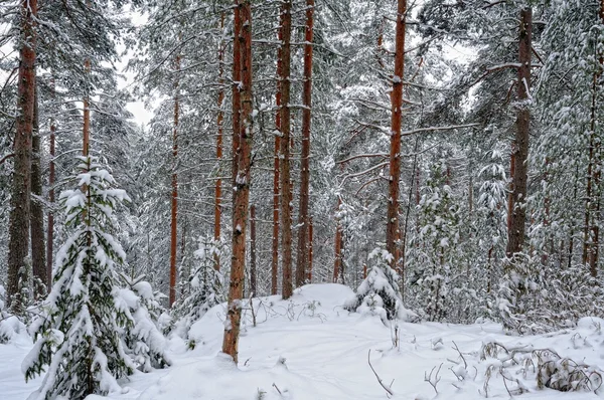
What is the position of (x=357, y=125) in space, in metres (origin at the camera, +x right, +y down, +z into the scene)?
(1.69, -2.27, 11.27)

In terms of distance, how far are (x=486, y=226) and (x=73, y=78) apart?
15991 millimetres

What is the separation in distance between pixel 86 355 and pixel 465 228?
17.0 m

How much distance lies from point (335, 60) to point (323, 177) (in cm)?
440

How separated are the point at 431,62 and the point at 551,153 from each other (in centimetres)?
488

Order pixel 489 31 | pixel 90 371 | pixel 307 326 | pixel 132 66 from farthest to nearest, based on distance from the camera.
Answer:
pixel 132 66
pixel 489 31
pixel 307 326
pixel 90 371

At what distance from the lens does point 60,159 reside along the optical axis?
18.2 meters

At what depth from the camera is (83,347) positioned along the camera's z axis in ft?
11.8

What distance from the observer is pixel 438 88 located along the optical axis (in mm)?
8852

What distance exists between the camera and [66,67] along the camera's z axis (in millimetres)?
8773

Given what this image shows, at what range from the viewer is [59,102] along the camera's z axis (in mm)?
14086

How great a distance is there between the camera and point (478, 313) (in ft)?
34.9

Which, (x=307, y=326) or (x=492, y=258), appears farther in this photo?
(x=492, y=258)

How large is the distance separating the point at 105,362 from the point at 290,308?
5.31 metres

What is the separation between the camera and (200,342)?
7.06m

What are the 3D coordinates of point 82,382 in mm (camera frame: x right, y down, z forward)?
(-2117, 1758, 3588)

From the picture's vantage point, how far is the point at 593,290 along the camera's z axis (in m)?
6.21

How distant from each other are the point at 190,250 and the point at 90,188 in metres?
20.2

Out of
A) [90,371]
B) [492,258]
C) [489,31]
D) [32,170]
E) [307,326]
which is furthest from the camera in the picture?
[492,258]

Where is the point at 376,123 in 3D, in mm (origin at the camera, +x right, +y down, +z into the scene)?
(2697, -2769, 13406)

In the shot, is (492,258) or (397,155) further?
(492,258)

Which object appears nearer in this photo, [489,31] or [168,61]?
[489,31]

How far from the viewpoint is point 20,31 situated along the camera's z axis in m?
7.88
